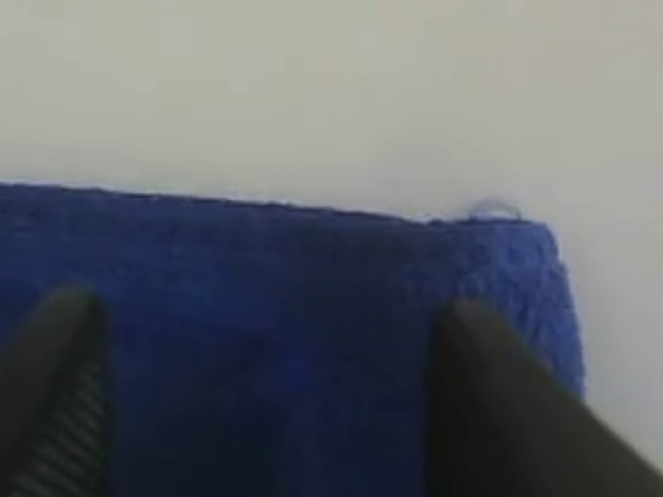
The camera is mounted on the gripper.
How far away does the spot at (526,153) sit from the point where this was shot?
15.9 cm, roughly.
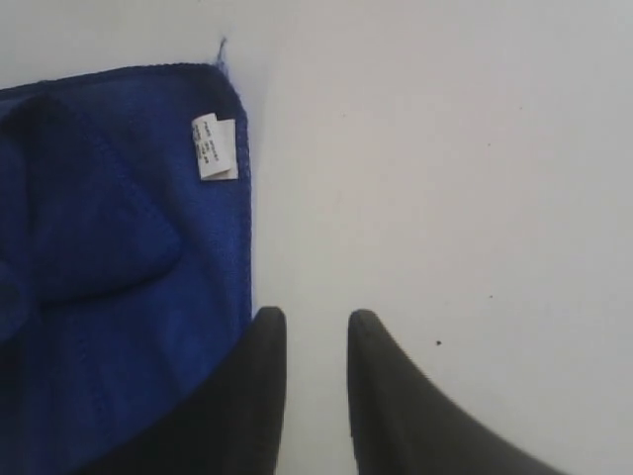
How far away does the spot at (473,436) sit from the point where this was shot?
6.8 cm, roughly.
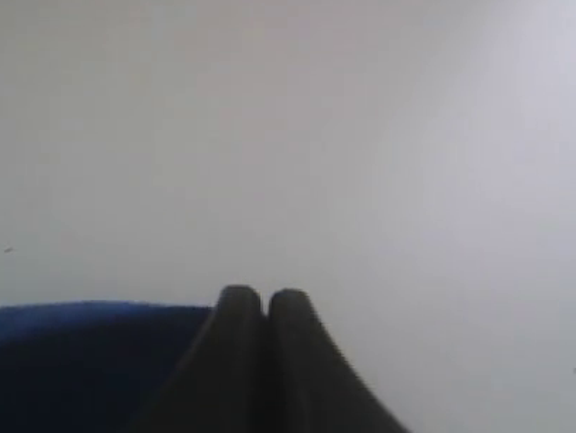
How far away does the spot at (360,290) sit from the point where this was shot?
38.8 cm, roughly.
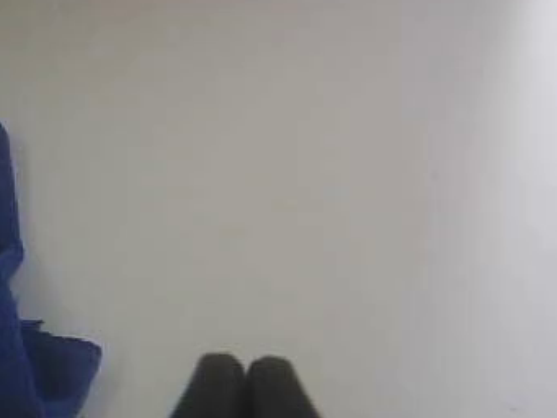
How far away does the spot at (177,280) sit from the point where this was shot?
36.6 cm, roughly.
